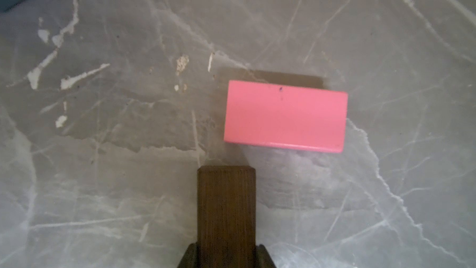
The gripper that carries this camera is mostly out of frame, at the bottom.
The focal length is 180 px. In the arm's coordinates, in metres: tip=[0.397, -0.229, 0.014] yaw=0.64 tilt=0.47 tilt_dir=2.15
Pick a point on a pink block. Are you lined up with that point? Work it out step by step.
Pink block: at (277, 116)
Spot straight below the gripper: (223, 253)
Offset right in the picture ~ 0.027 m
Offset up in the picture ~ 0.067 m
Picture right, in the arm's axes = (cos(yaw), sin(yaw)) = (cos(0.64), sin(0.64)) = (0.802, 0.597)
Picture up, in the arm's axes = (-sin(yaw), cos(yaw)) = (-0.597, 0.802)
Move = offset right * picture right + offset up * picture up = 0.027 * (0.802, 0.597) + 0.067 * (-0.597, 0.802) = (-0.018, 0.070) m
Target = tip + move = (0.397, -0.229) + (-0.018, 0.070) = (0.379, -0.159) m
Distance to move = sqrt((-0.018)**2 + 0.070**2) = 0.072 m
Lined up (within 0.02 m)? 0.072 >= 0.02, so no
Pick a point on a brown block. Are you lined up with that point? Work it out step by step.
Brown block: at (226, 184)
Spot straight below the gripper: (223, 253)
Offset right in the picture ~ 0.001 m
Offset up in the picture ~ 0.037 m
Picture right, in the arm's axes = (cos(yaw), sin(yaw)) = (cos(0.64), sin(0.64)) = (0.802, 0.597)
Picture up, in the arm's axes = (-sin(yaw), cos(yaw)) = (-0.597, 0.802)
Move = offset right * picture right + offset up * picture up = 0.001 * (0.802, 0.597) + 0.037 * (-0.597, 0.802) = (-0.021, 0.030) m
Target = tip + move = (0.397, -0.229) + (-0.021, 0.030) = (0.376, -0.199) m
Distance to move = sqrt((-0.021)**2 + 0.030**2) = 0.037 m
Lined up (within 0.02 m)? 0.037 >= 0.02, so no
